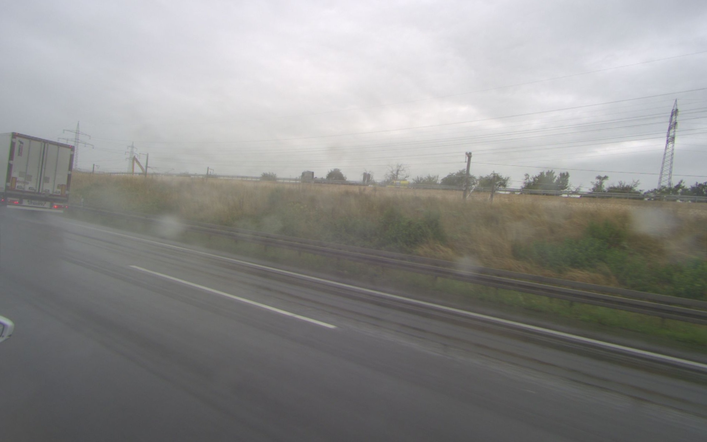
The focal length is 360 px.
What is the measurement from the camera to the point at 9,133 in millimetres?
17054

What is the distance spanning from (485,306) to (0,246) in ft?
70.9

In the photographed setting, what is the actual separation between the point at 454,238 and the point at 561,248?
4430mm

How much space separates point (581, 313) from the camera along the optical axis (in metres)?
9.92

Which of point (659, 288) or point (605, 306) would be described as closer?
point (605, 306)

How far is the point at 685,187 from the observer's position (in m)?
67.1

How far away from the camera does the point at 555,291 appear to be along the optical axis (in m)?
10.2

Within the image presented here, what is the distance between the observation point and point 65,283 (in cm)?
1739

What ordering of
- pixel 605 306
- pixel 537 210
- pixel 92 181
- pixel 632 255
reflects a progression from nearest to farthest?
pixel 605 306
pixel 632 255
pixel 537 210
pixel 92 181

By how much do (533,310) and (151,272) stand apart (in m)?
9.83

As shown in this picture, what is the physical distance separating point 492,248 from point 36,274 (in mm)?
21811

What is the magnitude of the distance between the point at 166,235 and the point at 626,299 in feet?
67.5

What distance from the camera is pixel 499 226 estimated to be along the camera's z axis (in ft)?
56.0

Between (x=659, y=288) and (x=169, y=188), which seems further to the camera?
(x=169, y=188)

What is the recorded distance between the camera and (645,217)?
611 inches

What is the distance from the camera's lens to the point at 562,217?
16.8m

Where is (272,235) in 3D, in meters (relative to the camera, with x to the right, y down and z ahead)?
(-3.71, 0.19, 16.23)

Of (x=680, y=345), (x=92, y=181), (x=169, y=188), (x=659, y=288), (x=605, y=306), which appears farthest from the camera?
(x=169, y=188)

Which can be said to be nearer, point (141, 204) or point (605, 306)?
point (605, 306)

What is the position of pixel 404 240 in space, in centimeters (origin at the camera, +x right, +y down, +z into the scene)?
(225, 43, 1641)

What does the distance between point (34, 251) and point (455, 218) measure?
20962 mm

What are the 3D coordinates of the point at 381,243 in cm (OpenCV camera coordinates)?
(122, 56, 1670)

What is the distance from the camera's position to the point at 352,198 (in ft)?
76.0
